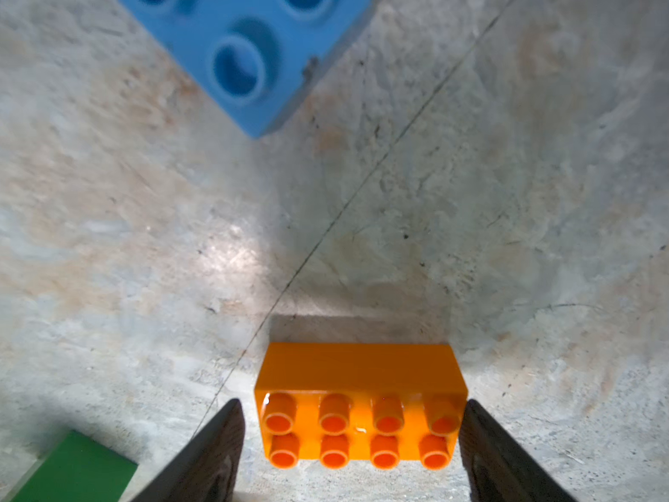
> quick one: wrist camera frame, up or down for the fingers to point at the glossy orange oblong brick at (353, 387)
Shift up, then it points at the glossy orange oblong brick at (353, 387).
> quick one: wrist camera frame, up or down for the fingers to point at the blue brick at (256, 50)
Shift up, then it points at the blue brick at (256, 50).
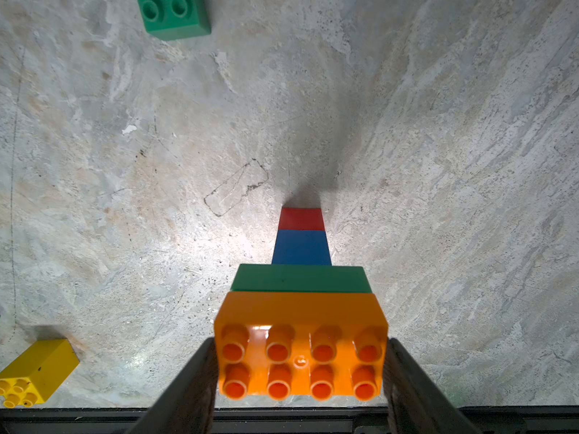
> quick one: wrist camera frame, up or down for the fingers to point at the green oblong brick at (267, 277)
Shift up, then it points at the green oblong brick at (267, 277).
> quick one: wrist camera frame, up or down for the fingers to point at the glossy orange oblong brick at (310, 339)
Shift up, then it points at the glossy orange oblong brick at (310, 339).
